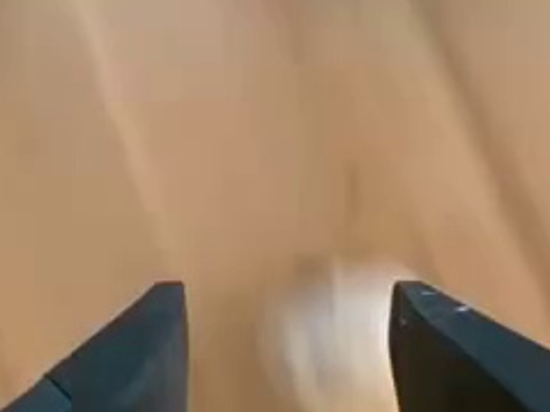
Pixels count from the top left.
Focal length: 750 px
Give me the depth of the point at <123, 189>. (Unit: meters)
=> 0.203 m, roughly.
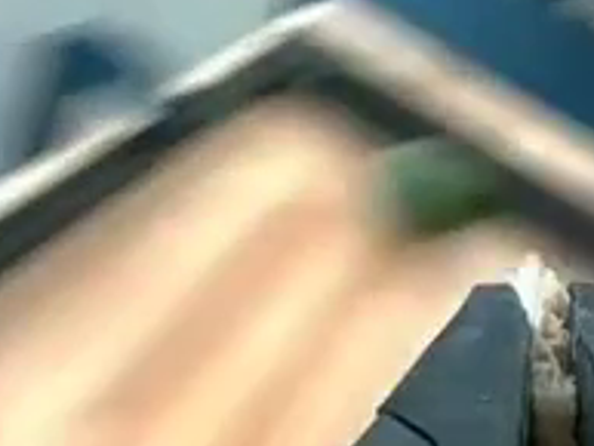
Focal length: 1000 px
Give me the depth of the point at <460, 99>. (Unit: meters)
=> 0.786 m, roughly.
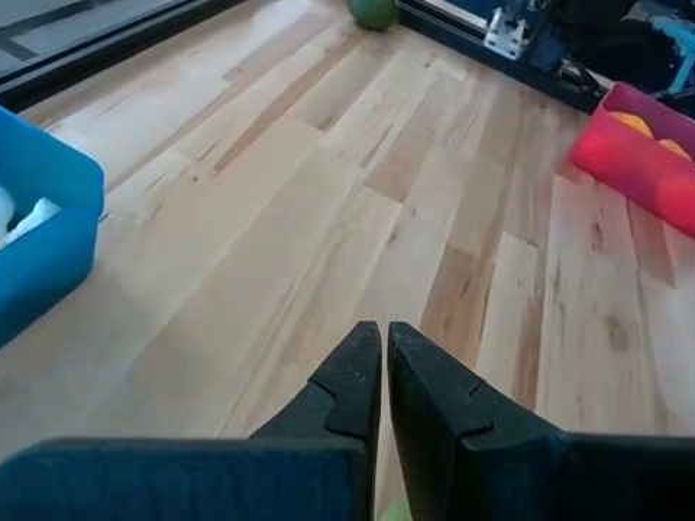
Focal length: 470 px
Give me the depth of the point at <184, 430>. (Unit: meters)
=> 0.227 m, roughly.
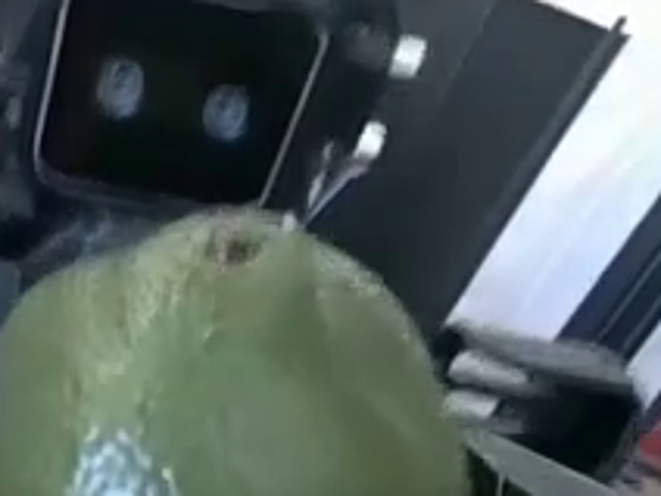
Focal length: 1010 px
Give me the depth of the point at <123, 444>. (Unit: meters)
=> 0.078 m, roughly.
